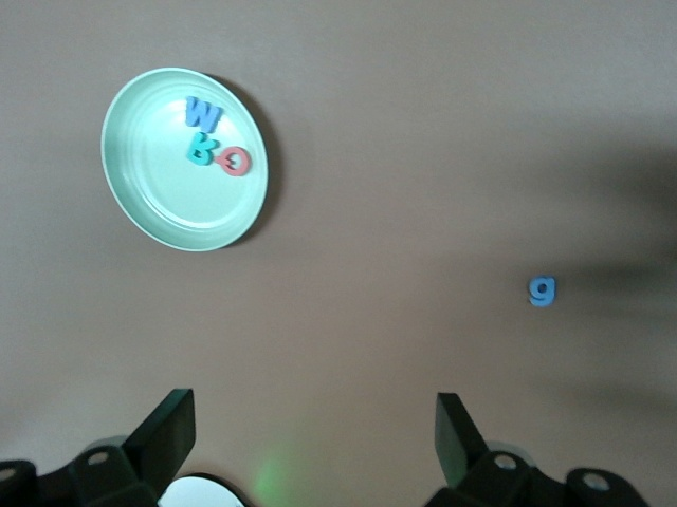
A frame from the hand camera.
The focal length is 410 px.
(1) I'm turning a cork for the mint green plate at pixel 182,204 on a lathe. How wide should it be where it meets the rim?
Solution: Around 19 cm
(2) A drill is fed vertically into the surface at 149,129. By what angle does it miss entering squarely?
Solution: Around 5°
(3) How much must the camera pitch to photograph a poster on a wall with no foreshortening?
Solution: Around 68°
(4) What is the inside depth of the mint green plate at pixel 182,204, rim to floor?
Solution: Around 2 cm
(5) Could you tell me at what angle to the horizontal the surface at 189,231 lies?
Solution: Around 29°
